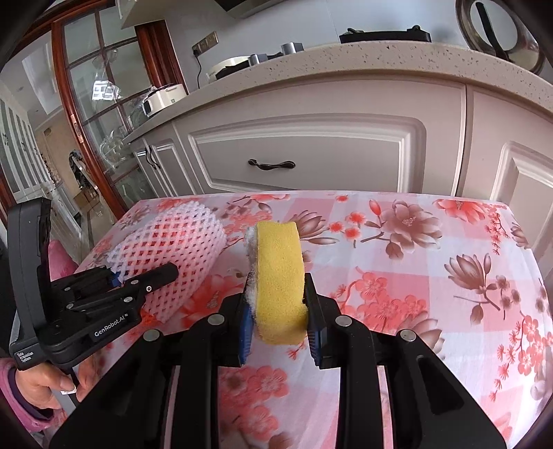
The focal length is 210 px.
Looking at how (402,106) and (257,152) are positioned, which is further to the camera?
(257,152)

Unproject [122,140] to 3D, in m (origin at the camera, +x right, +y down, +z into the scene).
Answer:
(-0.963, -0.542, 0.977)

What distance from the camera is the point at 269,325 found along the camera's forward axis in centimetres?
8.7

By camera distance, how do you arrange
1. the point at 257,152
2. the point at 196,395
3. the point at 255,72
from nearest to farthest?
the point at 196,395 → the point at 255,72 → the point at 257,152

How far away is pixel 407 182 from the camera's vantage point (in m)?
0.29

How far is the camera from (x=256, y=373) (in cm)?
13.2

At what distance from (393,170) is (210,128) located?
43.6 centimetres

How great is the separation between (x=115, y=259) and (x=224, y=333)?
14.7 centimetres

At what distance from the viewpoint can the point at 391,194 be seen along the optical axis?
256 mm

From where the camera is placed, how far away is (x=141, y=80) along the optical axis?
3.347 feet

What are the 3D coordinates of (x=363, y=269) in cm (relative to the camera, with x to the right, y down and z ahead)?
(7.7, 3.8, 18.3)

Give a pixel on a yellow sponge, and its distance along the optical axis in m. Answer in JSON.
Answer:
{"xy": [280, 276], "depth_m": 0.101}

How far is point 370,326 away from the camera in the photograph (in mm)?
140

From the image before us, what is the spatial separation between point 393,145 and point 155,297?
1.148 ft

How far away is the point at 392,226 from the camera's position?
211 mm

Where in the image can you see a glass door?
[97,104]

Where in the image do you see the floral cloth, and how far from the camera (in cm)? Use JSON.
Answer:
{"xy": [432, 276], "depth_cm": 15.3}

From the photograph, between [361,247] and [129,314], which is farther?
[361,247]

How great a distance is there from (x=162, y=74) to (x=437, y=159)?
5.650 feet

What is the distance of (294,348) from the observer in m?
0.14
